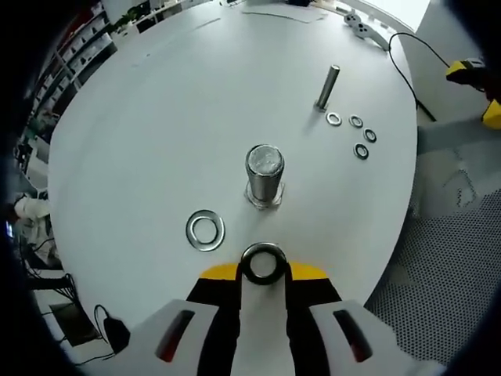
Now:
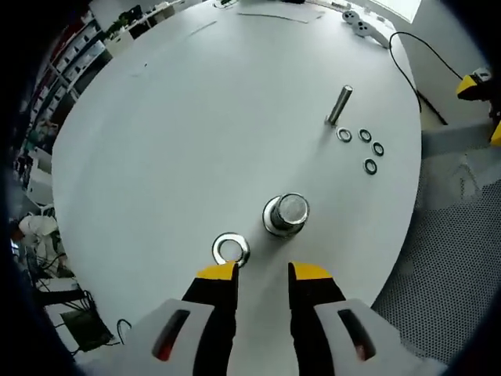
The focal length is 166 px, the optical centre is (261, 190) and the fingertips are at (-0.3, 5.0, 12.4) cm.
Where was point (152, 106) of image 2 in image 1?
[148, 92]
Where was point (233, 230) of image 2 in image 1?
[208, 208]
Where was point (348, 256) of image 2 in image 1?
[337, 246]
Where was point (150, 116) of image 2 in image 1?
[146, 101]
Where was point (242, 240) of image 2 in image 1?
[217, 218]
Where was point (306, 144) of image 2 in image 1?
[294, 128]
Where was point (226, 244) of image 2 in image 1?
[200, 223]
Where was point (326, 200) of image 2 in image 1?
[312, 181]
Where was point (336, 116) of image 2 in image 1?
[324, 99]
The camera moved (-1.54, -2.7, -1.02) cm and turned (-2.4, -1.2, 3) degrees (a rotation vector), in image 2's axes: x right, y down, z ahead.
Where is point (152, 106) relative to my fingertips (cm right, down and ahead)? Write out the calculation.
Match in image 1: (148, 92)
Lens distortion: too large to triangulate
Depth by eye ≈ 19.8 cm
Right of the camera ≈ -17.5 cm
Down from the camera ≈ -13.6 cm
From the fingertips = (right, down, depth) − fingertips = (-17.5, -13.6, 19.8) − (-0.3, 5.0, 12.4) = (-17.2, -18.6, 7.4) cm
If I closed now, would that point be between the fingertips? no
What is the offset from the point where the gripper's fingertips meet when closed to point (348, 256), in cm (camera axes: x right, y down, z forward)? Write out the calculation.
Match in image 1: (337, 246)
Lens distortion: too large to triangulate
Depth by eye ≈ 14.1 cm
Right of the camera ≈ 8.8 cm
Down from the camera ≈ 6.6 cm
From the fingertips = (right, down, depth) − fingertips = (8.8, 6.6, 14.1) − (-0.3, 5.0, 12.4) = (9.1, 1.6, 1.7) cm
If I closed now, would that point be between the fingertips? no
